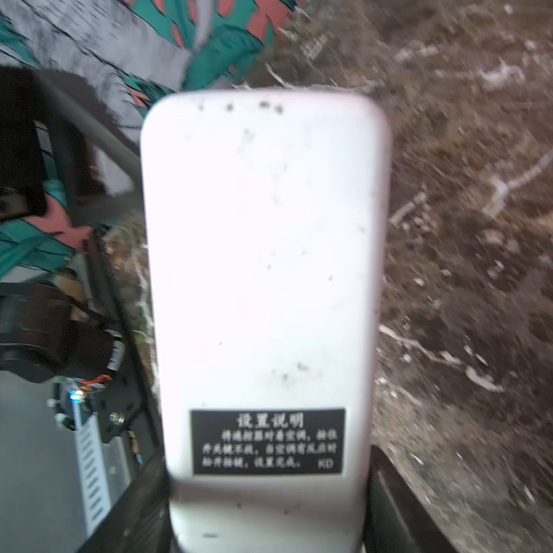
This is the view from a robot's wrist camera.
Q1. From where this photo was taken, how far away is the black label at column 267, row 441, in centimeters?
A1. The depth is 7.4 centimeters.

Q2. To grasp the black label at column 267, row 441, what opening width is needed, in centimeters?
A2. 1.6 centimeters

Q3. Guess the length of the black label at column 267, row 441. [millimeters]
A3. I'd put the black label at column 267, row 441 at 36 millimeters.

